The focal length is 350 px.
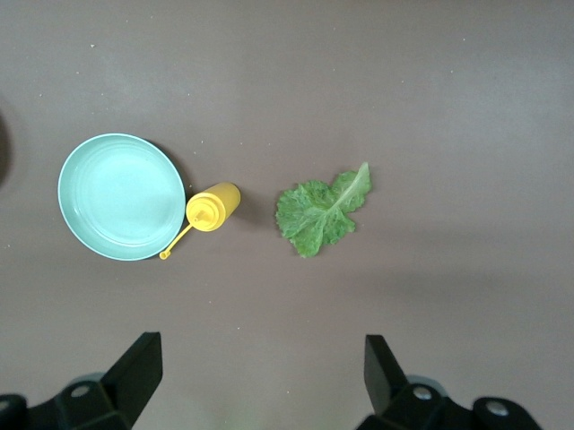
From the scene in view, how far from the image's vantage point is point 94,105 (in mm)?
528

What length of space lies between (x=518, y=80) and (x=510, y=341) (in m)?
0.43

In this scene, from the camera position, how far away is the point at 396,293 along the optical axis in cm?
58.1

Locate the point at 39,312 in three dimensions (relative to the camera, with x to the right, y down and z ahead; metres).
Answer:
(-0.436, 0.167, 0.600)

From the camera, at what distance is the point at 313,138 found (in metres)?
0.53

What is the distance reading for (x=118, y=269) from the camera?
581 mm

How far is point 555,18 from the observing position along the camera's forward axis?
49.3 centimetres

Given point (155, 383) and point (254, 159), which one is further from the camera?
point (254, 159)

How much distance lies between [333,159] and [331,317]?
0.27 m

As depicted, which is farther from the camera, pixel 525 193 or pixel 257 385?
pixel 257 385

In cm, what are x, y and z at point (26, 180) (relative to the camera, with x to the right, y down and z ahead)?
(-42.4, -5.8, 55.4)

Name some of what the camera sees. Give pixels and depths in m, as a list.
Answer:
- green lettuce leaf (322, 209): 0.534 m
- mint-green plate (121, 198): 0.551 m
- yellow squeeze bottle (213, 206): 0.404 m

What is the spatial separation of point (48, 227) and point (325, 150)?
470 mm

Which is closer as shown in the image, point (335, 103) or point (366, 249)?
point (335, 103)

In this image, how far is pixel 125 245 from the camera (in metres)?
0.56

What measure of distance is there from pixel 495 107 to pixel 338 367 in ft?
1.62

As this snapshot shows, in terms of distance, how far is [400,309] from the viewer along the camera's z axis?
0.59 m

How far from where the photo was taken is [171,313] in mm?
596
